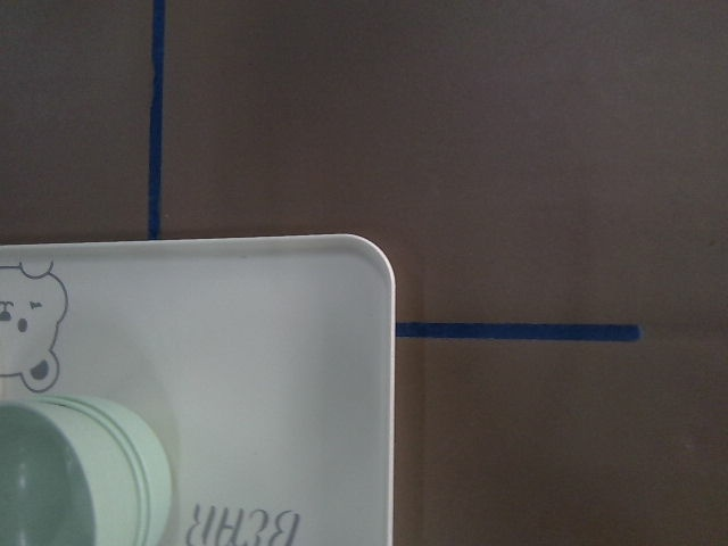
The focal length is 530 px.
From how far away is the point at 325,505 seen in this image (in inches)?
13.43

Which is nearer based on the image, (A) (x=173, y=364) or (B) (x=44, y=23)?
(A) (x=173, y=364)

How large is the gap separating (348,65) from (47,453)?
0.307 meters

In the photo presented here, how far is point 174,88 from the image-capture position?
0.385m

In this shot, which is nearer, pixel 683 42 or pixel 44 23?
pixel 683 42

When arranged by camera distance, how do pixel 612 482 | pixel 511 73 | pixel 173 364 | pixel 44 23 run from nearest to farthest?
pixel 612 482, pixel 511 73, pixel 173 364, pixel 44 23

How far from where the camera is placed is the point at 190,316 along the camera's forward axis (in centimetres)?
36.9

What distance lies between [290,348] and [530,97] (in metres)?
0.225

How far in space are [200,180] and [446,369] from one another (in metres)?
0.216

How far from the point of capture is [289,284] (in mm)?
356

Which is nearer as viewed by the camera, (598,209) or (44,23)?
(598,209)

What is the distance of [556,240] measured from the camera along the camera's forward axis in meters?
0.324

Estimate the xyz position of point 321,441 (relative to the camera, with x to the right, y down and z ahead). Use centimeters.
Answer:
(-2.9, 11.2, 34.4)

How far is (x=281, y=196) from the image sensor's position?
1.190 feet

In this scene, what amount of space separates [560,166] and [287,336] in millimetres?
206

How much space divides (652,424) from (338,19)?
32.6cm

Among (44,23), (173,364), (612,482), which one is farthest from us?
(44,23)

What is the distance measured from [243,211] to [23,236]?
7.22 inches

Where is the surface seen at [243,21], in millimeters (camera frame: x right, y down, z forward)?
(-87, -179, 376)

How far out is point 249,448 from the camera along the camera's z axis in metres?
0.354

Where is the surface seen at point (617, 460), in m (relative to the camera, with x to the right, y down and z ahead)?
(0.148, 0.111, 0.310)

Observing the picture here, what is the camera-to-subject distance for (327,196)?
1.167 ft

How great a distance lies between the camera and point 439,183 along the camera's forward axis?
34.1 cm
